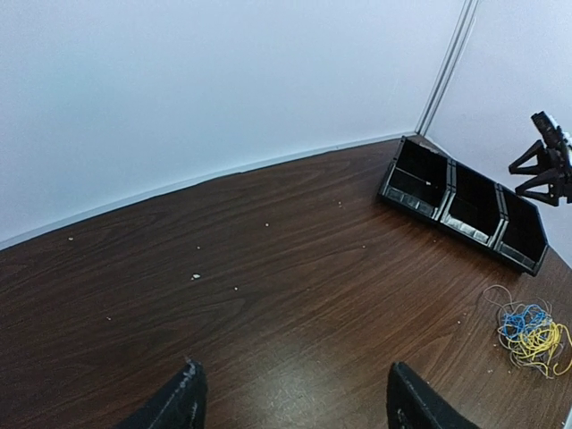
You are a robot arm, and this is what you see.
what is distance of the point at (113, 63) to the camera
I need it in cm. Approximately 31.2 cm
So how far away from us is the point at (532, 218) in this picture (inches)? Approximately 20.4 in
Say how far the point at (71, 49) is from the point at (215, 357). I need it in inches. Approximately 16.3 in
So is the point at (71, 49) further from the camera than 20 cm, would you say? Yes
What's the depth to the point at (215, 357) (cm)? Approximately 30.6 cm
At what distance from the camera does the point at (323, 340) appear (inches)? Approximately 13.5 in
